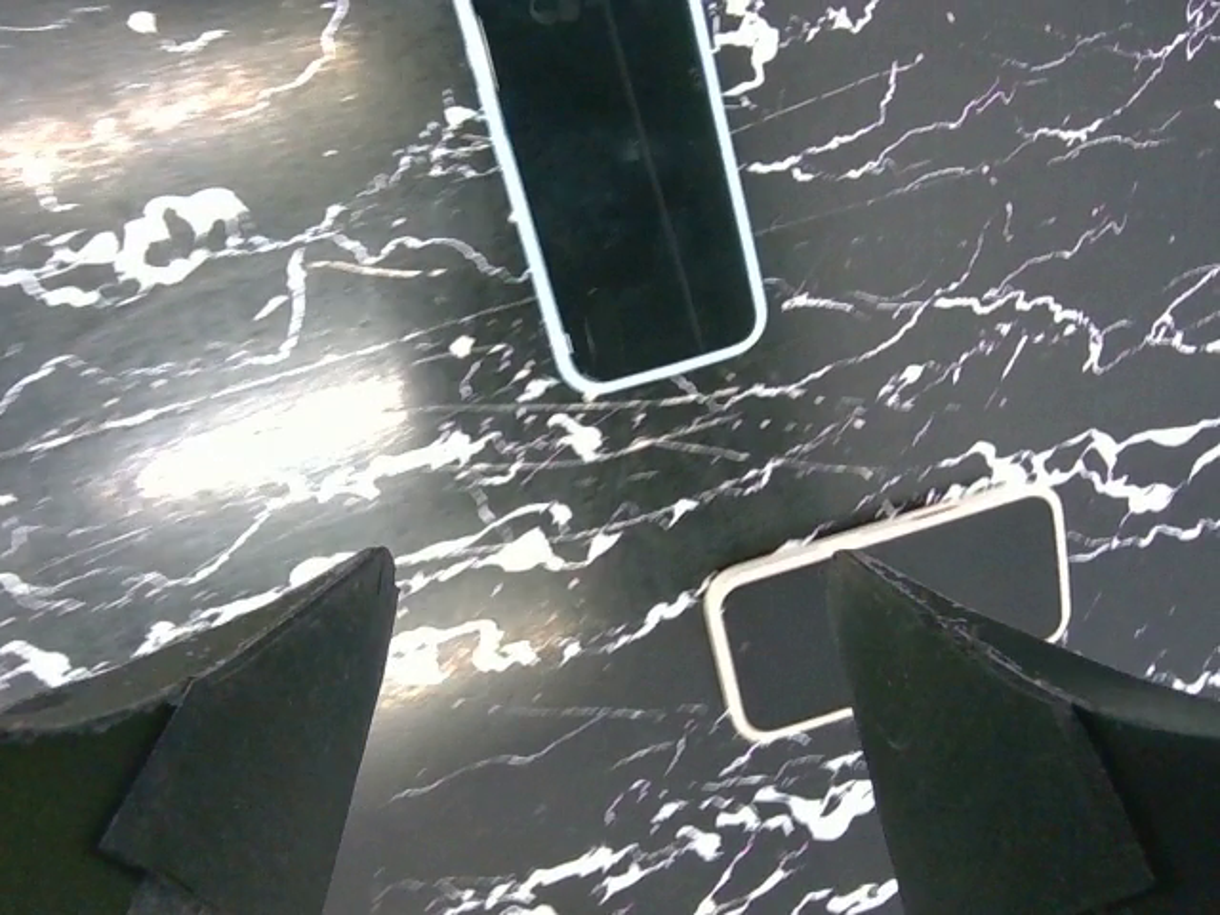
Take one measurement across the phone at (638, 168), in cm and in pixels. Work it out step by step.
Actual span ≈ 7.7 cm
Opposite edges: (510, 201), (730, 146)
Span in the image = sqrt((730 - 510)^2 + (201 - 146)^2) = 227 px
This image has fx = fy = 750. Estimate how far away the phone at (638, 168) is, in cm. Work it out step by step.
Depth = focal length * actual span / span in the image = 750 * 7.7 / 227 = 25.4 cm
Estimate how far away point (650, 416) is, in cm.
28.1
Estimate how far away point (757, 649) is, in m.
0.30
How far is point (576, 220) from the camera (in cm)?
25.2
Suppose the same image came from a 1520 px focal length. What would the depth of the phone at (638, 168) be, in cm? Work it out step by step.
Depth = focal length * actual span / span in the image = 1520 * 7.7 / 227 = 51.6 cm
